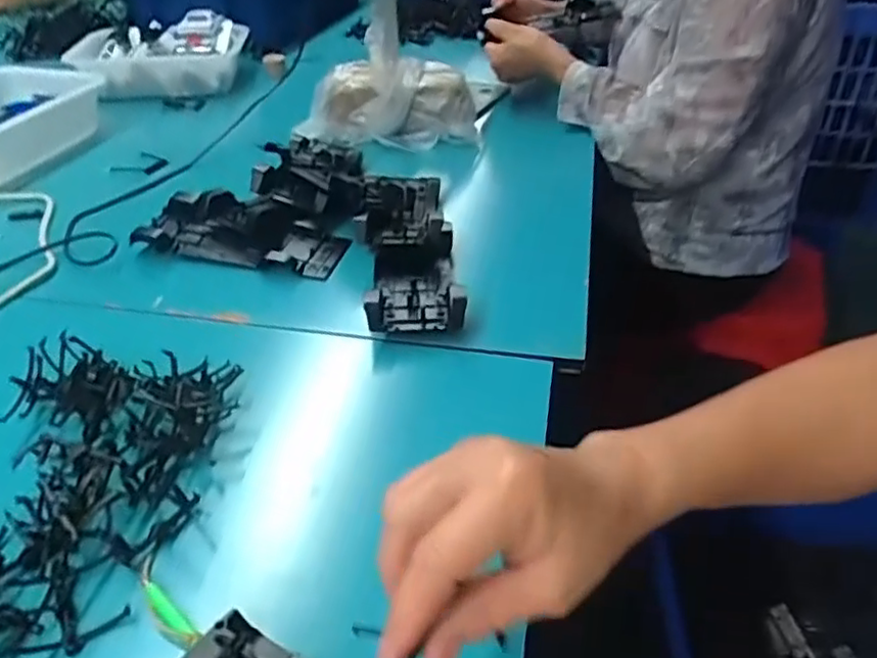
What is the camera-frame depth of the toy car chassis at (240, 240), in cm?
62.8
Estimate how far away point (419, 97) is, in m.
0.80
